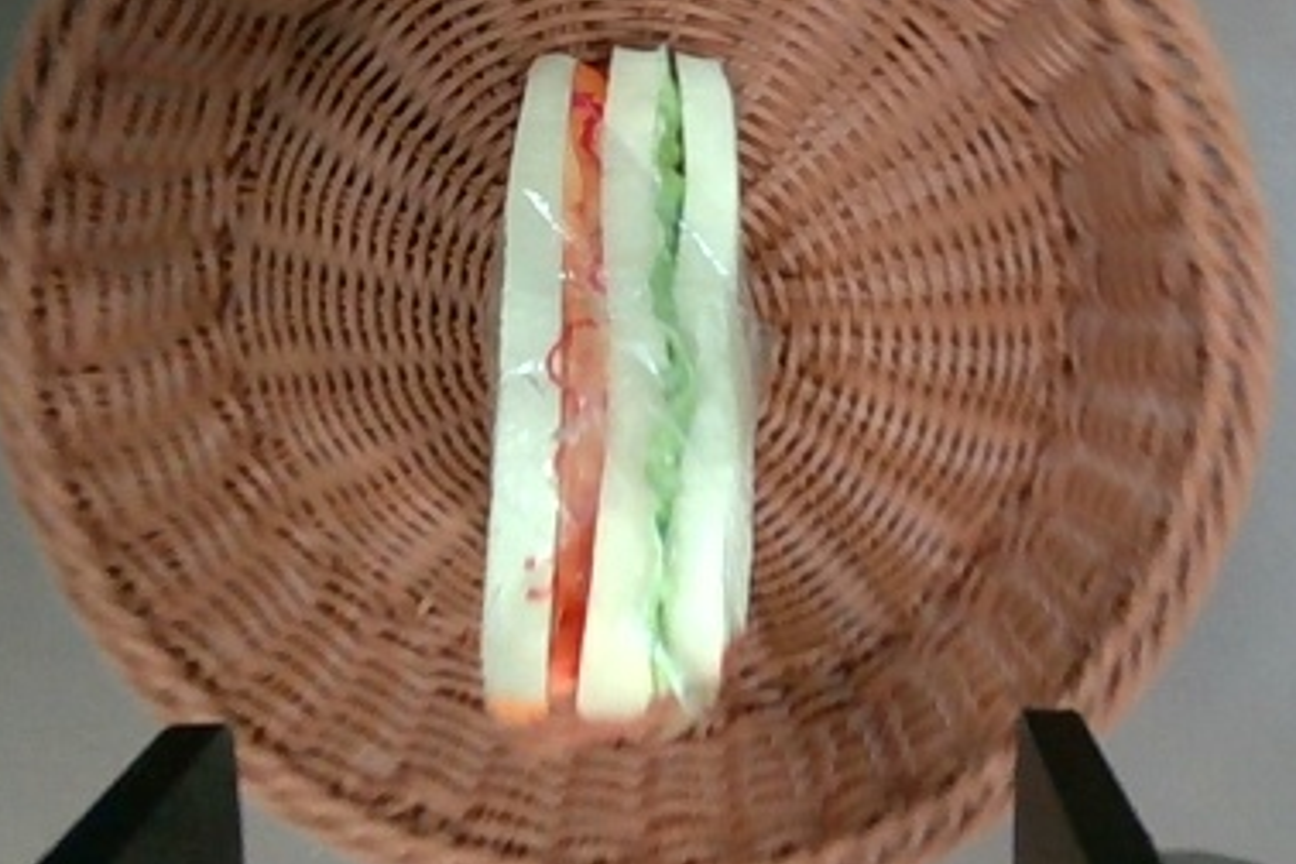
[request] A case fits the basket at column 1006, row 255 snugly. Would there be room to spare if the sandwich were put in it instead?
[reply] yes
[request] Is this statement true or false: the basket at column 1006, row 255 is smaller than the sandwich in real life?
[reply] false
